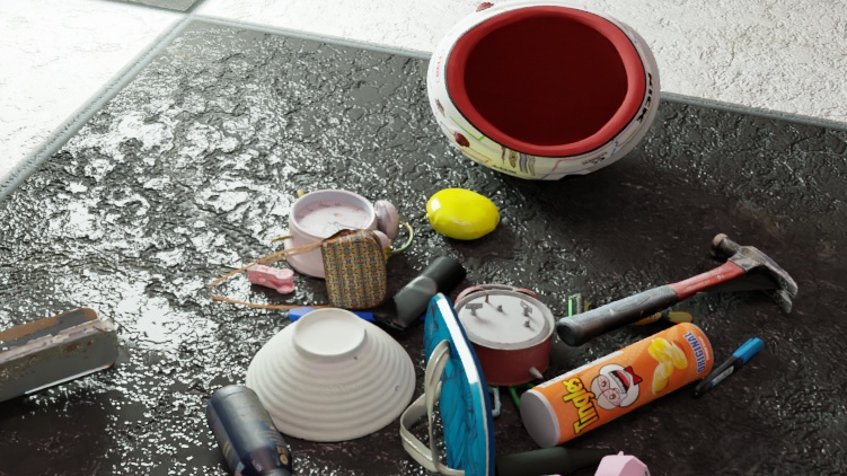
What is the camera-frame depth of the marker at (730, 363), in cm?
113.9
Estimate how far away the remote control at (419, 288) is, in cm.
118.9
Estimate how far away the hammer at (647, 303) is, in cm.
117.8
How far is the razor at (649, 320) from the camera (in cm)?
118.9
